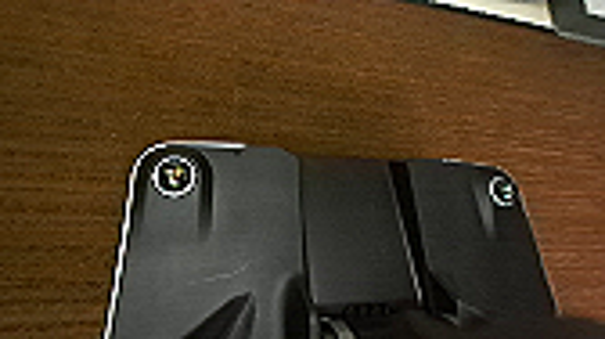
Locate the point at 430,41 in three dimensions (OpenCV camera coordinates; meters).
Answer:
(0.378, -0.378, 0.965)

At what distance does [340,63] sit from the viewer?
87.5 centimetres

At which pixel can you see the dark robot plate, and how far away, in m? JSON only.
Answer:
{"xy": [225, 243], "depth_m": 0.428}

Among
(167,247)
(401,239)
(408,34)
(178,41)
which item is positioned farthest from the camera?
(408,34)

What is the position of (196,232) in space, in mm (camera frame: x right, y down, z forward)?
(-138, 82, 425)

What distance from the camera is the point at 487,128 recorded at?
0.957 meters

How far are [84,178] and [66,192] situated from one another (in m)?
0.040

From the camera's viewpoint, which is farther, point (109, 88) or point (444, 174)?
point (109, 88)

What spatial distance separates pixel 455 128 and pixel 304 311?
2.422 ft

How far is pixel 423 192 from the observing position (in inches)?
21.01

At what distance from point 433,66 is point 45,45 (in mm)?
965

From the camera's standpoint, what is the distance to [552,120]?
3.367ft

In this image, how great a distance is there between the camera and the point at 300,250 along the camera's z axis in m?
0.445

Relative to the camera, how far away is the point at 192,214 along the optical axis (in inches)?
16.95

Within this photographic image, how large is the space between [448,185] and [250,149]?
0.336 meters

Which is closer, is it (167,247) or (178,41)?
(167,247)

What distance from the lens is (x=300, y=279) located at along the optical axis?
0.429 m

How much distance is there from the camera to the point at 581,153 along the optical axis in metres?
1.030
